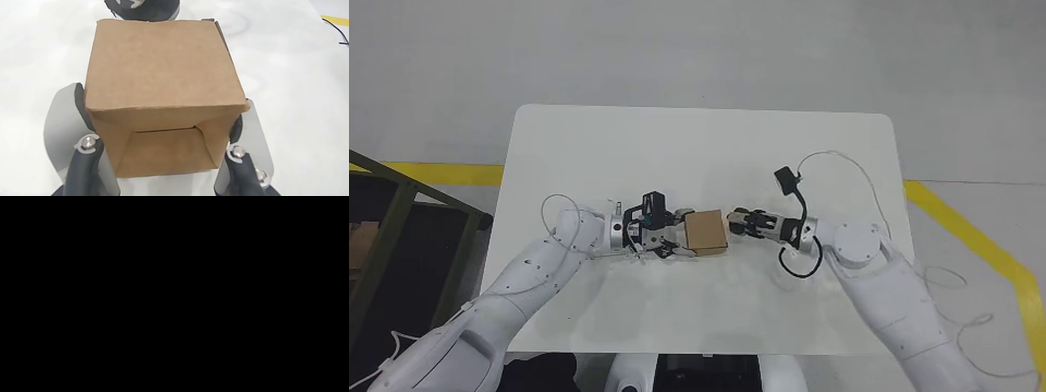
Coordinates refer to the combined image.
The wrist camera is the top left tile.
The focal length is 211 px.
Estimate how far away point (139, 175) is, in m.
0.155
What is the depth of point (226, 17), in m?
0.306
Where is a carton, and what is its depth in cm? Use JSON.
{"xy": [161, 63], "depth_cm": 11.1}
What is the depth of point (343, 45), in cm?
129.7
